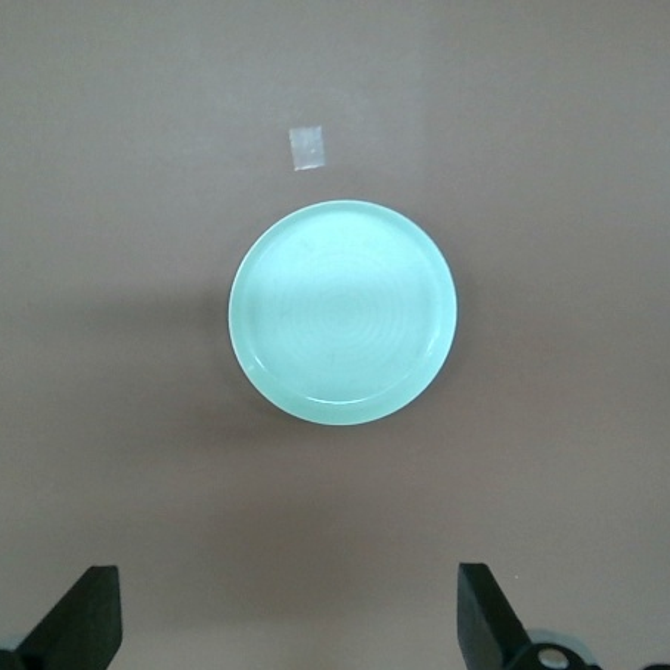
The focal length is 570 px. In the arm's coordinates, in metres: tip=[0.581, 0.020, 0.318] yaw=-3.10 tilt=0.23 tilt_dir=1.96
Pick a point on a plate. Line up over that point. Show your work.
Plate: pixel (344, 306)
Spot straight below the gripper: (280, 321)
Gap right in the image ≈ 0.053 m
Gap up in the image ≈ 0.011 m
Image right, in the arm's axes = (cos(yaw), sin(yaw)) = (cos(-3.10), sin(-3.10)) = (-0.999, -0.042)
Image up, in the arm's axes = (-sin(yaw), cos(yaw)) = (0.042, -0.999)
Move = gap right × image right + gap up × image up = 0.053 × (-0.999, -0.042) + 0.011 × (0.042, -0.999) = (-0.052, -0.013) m
New position = tip + move = (0.581, 0.020) + (-0.052, -0.013) = (0.529, 0.007) m
Length of the move = √((-0.052)² + (-0.013)²) = 0.054 m
Lined up already (within 0.02 m)? 0.054 ≥ 0.02, so no
